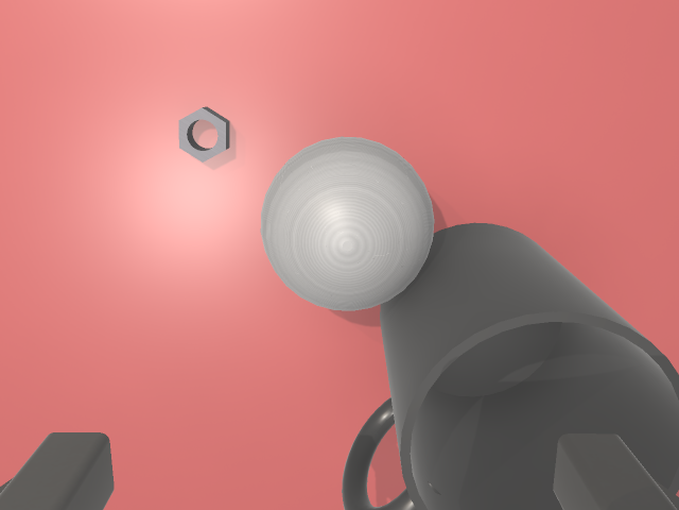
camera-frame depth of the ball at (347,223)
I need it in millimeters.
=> Roughly 218 millimeters.
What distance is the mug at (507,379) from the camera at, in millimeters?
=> Roughly 301 millimeters.
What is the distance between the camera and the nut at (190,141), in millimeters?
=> Roughly 269 millimeters.
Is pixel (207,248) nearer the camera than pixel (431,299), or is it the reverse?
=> Pixel (431,299).
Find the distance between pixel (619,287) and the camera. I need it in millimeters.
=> Roughly 293 millimeters.
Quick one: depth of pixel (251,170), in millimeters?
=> Roughly 280 millimeters.
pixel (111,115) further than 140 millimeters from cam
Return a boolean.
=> True
